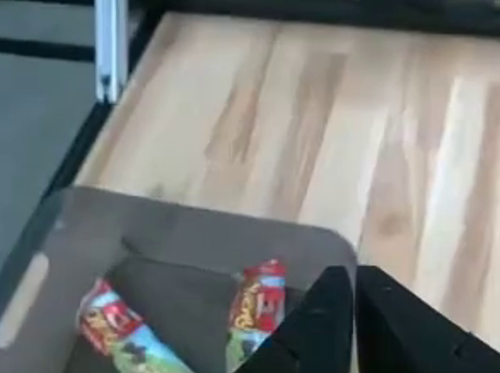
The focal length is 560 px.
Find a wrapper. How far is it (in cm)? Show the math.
Position in the image: (116, 331)
Opposite edges: (118, 369), (154, 334)
Apparent size = sqrt((154 - 118)^2 + (369 - 334)^2) = 50 px
True size: about 2.9 cm
Depth = focal length * true size / apparent size = 560 * 2.9 / 50 = 32.5 cm
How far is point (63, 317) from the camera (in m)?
0.363
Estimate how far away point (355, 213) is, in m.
0.391
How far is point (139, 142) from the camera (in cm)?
45.2
